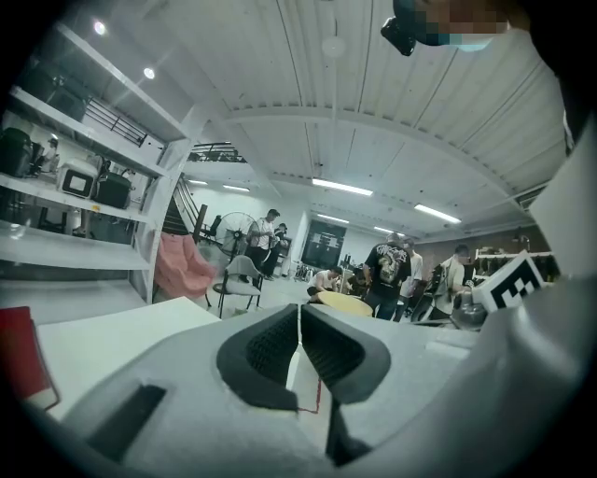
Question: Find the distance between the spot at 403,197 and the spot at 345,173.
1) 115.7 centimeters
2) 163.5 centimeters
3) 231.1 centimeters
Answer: 2

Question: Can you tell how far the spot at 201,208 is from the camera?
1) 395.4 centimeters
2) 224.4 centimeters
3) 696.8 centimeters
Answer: 1

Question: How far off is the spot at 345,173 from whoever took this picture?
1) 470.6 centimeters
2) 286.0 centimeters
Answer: 2

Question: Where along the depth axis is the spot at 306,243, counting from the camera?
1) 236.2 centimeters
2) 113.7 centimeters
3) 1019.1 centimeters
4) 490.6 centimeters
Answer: 4

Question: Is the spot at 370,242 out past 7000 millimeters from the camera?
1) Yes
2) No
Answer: 2

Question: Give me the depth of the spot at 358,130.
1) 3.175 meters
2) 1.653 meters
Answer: 2

